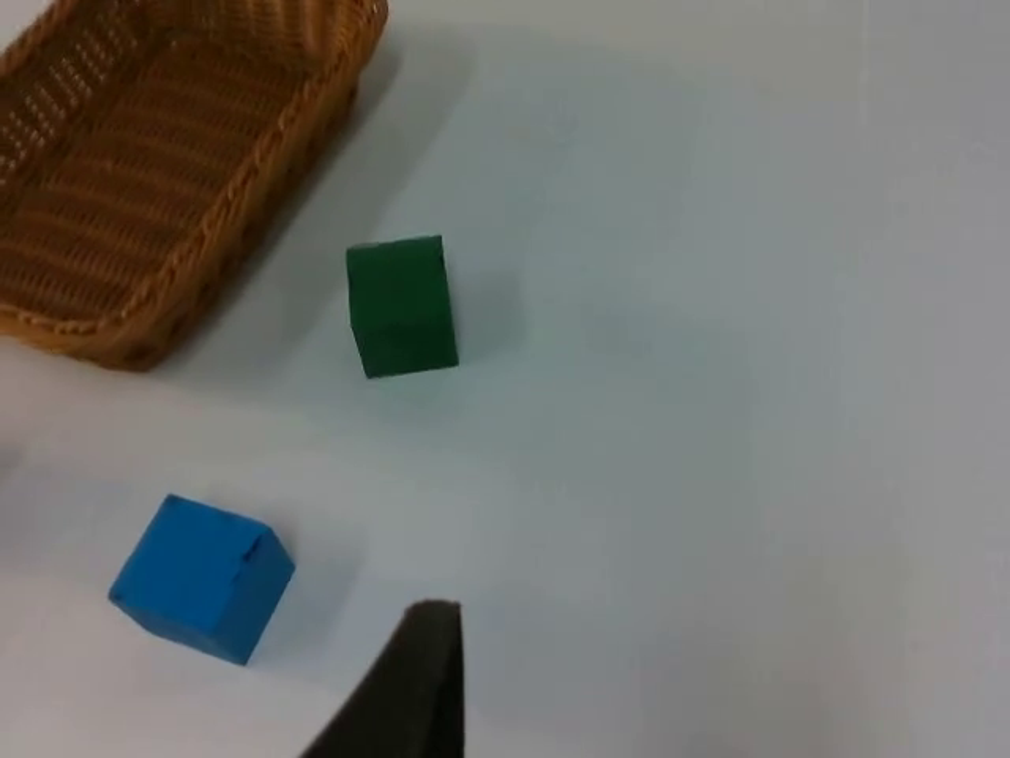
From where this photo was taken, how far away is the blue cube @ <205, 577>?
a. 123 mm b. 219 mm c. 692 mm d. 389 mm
d
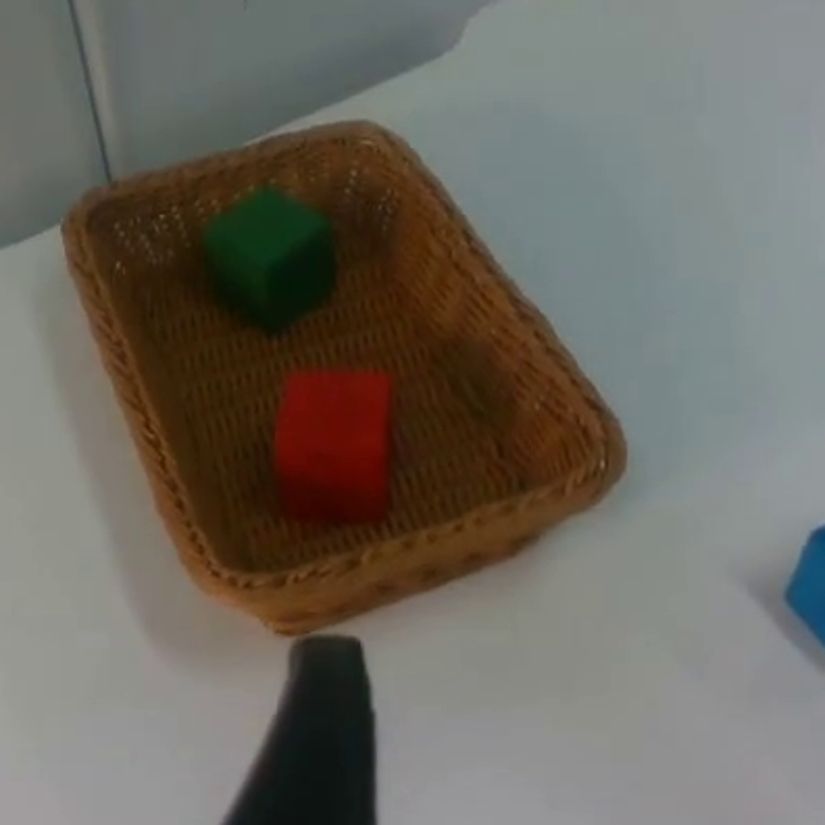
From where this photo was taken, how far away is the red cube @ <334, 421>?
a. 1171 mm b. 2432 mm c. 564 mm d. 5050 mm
c
